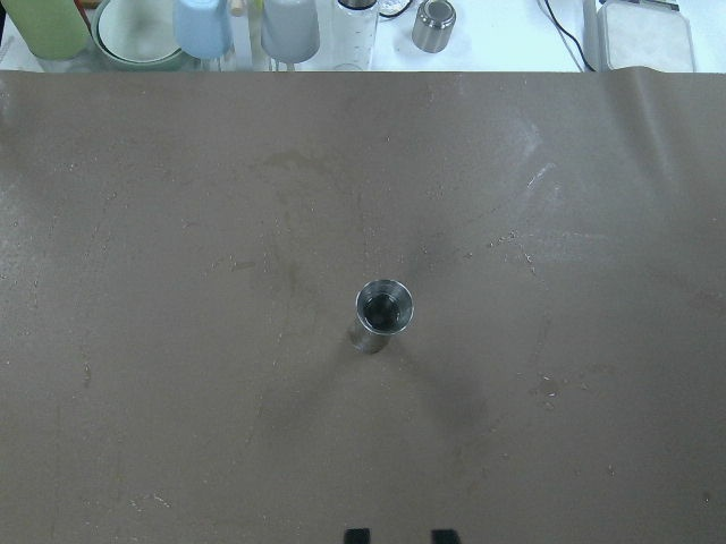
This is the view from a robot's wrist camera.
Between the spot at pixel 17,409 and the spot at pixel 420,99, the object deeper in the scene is the spot at pixel 420,99.
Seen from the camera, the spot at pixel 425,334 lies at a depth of fifty-four centimetres.
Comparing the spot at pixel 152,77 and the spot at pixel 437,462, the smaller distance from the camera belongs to the spot at pixel 437,462.
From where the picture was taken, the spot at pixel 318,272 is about fifty-five centimetres away.
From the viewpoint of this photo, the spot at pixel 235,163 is fifty-eight centimetres away.
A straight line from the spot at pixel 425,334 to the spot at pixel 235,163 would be twenty-eight centimetres long.
